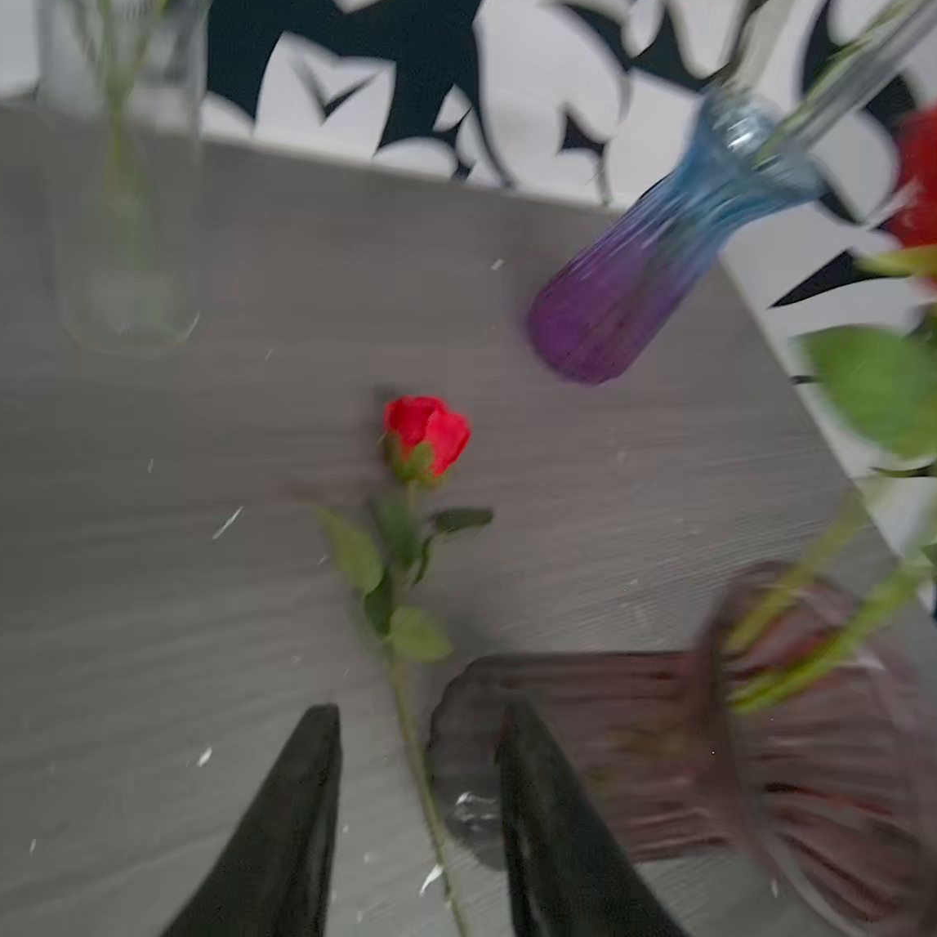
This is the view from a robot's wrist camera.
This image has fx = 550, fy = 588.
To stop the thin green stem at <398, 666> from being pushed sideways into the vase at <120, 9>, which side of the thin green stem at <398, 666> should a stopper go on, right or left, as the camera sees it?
left
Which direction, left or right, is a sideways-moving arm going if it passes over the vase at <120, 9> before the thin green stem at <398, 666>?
right
